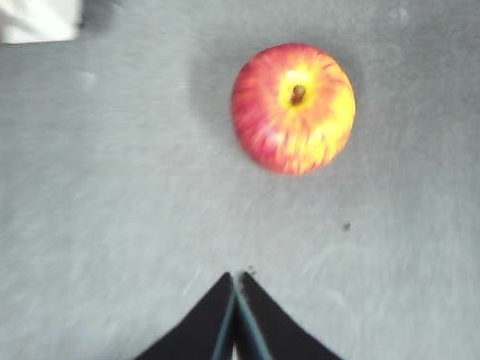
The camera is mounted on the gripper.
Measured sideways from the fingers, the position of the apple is three centimetres to the right.
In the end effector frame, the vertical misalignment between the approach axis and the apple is three centimetres up.
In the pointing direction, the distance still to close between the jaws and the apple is thirteen centimetres.
